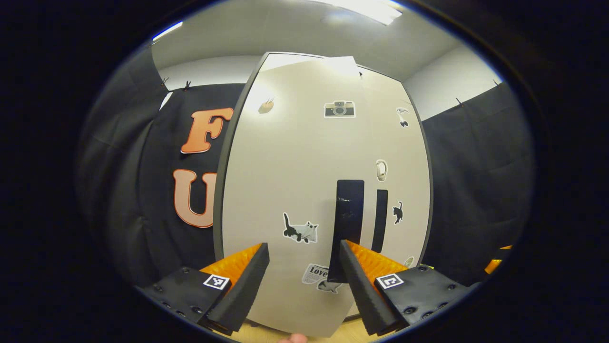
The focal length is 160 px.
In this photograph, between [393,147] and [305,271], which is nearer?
[305,271]

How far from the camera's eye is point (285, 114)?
0.272m

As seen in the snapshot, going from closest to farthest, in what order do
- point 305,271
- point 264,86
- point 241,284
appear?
point 241,284
point 305,271
point 264,86

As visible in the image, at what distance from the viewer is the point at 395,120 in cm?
31.9

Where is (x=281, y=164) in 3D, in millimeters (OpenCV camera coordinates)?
(-37, -19, 250)

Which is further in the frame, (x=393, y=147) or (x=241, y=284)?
(x=393, y=147)

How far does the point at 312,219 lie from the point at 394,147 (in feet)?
0.829

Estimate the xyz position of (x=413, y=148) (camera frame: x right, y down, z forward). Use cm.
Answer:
(27.8, -7.5, 30.7)

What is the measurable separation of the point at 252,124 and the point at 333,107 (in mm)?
160

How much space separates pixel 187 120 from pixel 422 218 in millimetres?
1134

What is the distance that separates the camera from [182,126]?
24.27 inches

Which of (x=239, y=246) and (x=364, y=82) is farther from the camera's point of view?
(x=364, y=82)

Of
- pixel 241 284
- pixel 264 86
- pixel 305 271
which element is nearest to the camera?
pixel 241 284

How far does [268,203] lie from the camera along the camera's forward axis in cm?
23.8

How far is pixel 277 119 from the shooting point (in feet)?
0.884

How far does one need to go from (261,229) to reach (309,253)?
3.58 inches

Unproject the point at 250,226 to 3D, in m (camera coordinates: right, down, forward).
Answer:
(-0.089, 0.097, 0.230)

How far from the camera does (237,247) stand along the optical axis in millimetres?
220

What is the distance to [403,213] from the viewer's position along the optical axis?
0.271m

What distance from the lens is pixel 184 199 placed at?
57.4 cm

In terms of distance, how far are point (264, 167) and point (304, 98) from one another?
18.0 centimetres

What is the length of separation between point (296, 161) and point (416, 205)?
0.982 ft

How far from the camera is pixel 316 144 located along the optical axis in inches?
9.95
